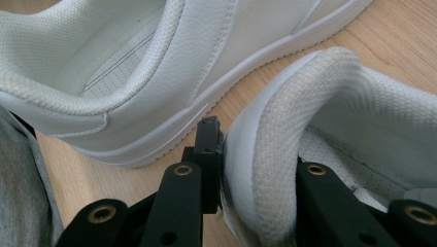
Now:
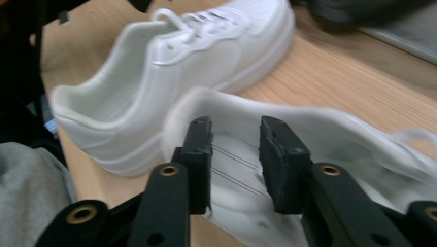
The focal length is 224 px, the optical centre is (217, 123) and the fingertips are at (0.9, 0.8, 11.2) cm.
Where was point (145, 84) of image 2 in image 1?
[167, 29]
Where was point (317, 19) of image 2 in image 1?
out of view
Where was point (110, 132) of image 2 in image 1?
[97, 117]
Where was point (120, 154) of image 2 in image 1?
[119, 143]
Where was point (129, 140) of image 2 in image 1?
[133, 124]
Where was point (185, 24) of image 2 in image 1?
out of view
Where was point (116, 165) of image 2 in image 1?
[115, 157]
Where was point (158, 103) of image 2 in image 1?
[187, 67]
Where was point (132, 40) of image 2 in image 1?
out of view
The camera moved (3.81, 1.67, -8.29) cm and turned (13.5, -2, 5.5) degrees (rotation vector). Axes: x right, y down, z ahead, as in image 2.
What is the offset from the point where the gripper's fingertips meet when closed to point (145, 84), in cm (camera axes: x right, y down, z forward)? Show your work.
In image 1: (167, 29)
Lens distortion: small
Without the rotation = (167, 29) rotated by (-13.5, 2, -5.5) degrees = (172, 91)
Shift in x = 172 − 145 = 27 px
Pixels from centre = 172 − 217 = -45 px
Depth = (focal length × move right − pixels from centre × move ahead) ÷ shift = (224 × 3.81 − (-45) × (-8.29)) ÷ 27 = (853.44 − 373.05) ÷ 27 = 480.39 ÷ 27 = 17.8 cm
Right of the camera = (x − centre x) × depth ÷ focal length = (145 − 217) × 17.8 ÷ 224 = -5.7 cm
Down from the camera = (y − centre y) × depth ÷ focal length = (84 − 123) × 17.8 ÷ 224 = -3.1 cm
Offset = (right, down, depth) − fingertips = (-5.7, -3.1, 17.8) − (0.9, 0.8, 11.2) = (-6.6, -3.9, 6.6) cm
Between the fingers? no
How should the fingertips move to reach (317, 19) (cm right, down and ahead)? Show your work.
In image 1: out of view, so can't triangulate
Depth ≈ 25.9 cm
Right of the camera ≈ 11.7 cm
Down from the camera ≈ -12.3 cm
Offset = (right, down, depth) − fingertips = (11.7, -12.3, 25.9) − (0.9, 0.8, 11.2) = (10.8, -13.1, 14.7) cm
Between the fingers? no
